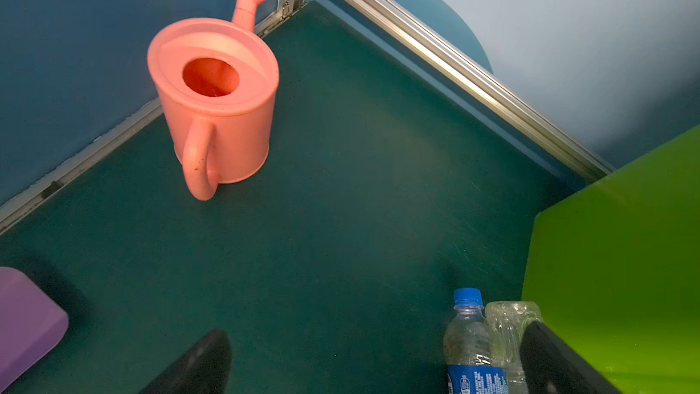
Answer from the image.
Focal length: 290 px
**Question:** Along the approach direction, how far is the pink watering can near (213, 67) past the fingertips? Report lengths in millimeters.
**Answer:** Estimated 190mm.

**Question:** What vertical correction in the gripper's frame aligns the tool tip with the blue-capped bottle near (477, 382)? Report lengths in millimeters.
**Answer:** Shift 200mm down.

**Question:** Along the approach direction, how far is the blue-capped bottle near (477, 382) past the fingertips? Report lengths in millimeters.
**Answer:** Estimated 94mm.

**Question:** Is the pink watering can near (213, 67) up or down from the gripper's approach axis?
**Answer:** The gripper should go up.

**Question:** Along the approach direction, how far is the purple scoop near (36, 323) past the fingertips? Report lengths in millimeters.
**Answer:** Estimated 74mm.

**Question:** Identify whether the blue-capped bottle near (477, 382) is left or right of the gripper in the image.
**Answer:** Going by the photo, right.

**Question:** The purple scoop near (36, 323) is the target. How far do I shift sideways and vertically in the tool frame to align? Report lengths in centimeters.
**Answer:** You'd move 23.3cm to the left and 9.2cm down.

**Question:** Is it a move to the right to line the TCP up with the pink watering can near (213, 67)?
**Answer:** nope

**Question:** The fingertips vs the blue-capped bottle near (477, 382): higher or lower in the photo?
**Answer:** The fingertips are higher in the photo.

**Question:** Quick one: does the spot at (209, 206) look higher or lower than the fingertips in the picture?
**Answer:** The spot at (209, 206) is higher in the picture.

